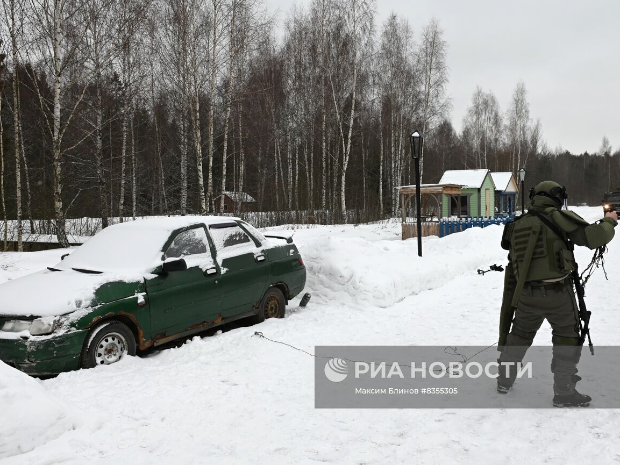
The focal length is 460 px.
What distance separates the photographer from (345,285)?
8330 mm

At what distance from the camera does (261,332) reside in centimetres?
616

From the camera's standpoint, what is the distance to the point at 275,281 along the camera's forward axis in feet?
23.0

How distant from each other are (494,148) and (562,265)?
169ft

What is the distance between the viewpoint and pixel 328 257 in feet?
28.9

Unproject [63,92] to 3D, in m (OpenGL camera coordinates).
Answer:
(-7.61, 4.31, -14.15)

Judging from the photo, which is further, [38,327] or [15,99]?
[15,99]

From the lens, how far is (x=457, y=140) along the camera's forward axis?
227ft

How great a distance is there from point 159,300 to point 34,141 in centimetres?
2417

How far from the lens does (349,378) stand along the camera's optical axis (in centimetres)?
464

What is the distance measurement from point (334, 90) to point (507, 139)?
33708mm

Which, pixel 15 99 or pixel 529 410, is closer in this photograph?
pixel 529 410

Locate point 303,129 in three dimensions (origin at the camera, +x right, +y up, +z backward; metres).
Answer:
(-0.45, 6.64, -29.37)

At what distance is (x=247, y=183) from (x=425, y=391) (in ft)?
110

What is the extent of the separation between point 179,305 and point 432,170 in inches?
2175

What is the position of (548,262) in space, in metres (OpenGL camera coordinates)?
(1.94, -0.24, -3.69)

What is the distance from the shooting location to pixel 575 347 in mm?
3600

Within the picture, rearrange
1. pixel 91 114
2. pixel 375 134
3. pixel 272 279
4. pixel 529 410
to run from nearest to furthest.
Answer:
pixel 529 410
pixel 272 279
pixel 91 114
pixel 375 134

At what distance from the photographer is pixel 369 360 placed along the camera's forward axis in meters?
5.14

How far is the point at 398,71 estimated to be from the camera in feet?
101

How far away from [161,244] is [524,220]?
13.4 ft

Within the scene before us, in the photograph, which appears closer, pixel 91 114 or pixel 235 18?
pixel 235 18

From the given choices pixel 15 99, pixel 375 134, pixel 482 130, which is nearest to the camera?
pixel 15 99
